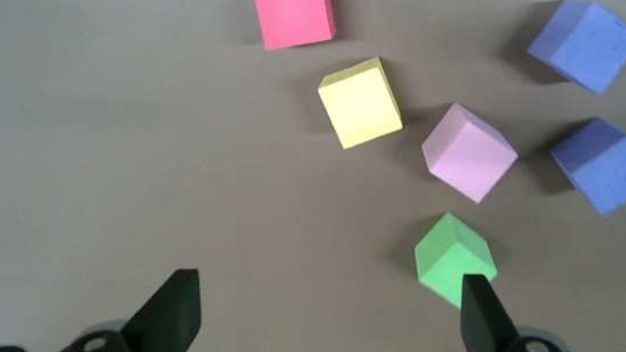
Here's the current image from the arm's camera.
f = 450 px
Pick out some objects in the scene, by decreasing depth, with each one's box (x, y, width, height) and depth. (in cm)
green cube: [414, 213, 83, 95]; 45.9 cm
light purple cube: [422, 104, 96, 98]; 41.7 cm
yellow cube: [319, 58, 84, 90]; 41.0 cm

